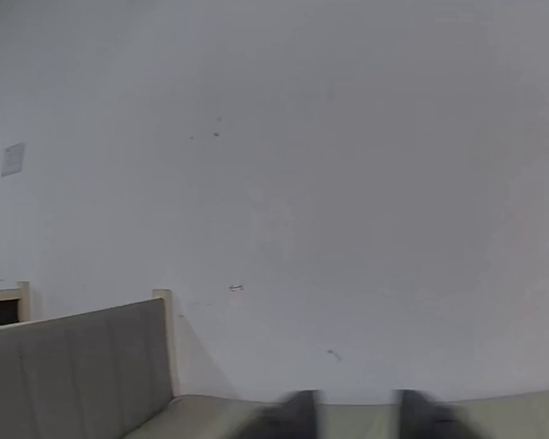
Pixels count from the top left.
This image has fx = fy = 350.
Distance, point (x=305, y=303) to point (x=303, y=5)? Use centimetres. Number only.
113.0

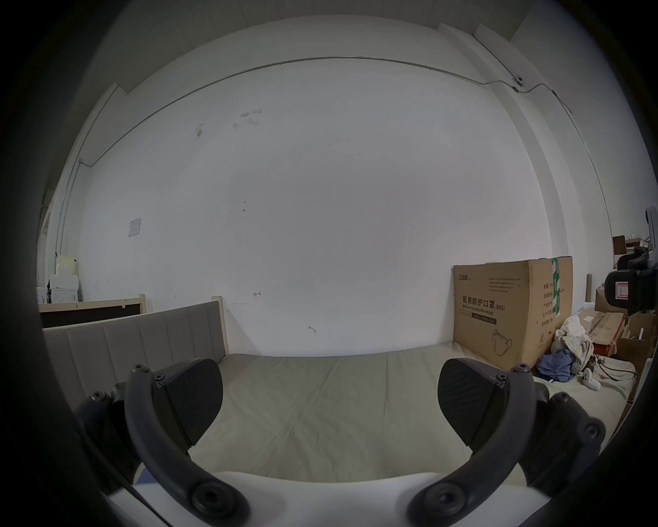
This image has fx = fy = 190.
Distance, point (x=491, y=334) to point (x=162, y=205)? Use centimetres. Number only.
243.7

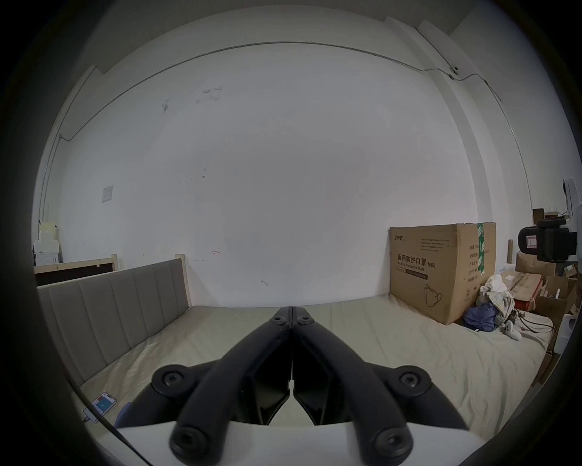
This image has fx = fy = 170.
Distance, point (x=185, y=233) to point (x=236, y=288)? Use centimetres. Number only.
55.1

